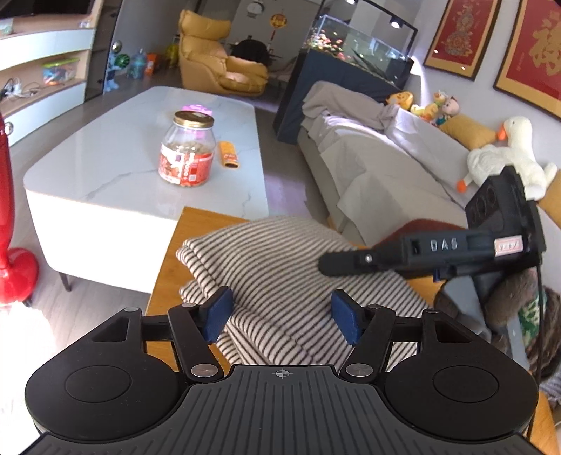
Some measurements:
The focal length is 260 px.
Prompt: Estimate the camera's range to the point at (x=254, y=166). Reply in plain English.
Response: 714 millimetres or so.

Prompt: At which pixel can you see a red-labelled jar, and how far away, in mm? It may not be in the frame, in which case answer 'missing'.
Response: (x=188, y=154), 485 millimetres

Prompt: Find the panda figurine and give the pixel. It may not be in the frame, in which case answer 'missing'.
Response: missing

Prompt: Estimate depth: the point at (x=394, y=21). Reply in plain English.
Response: Somewhere near 1750 millimetres.

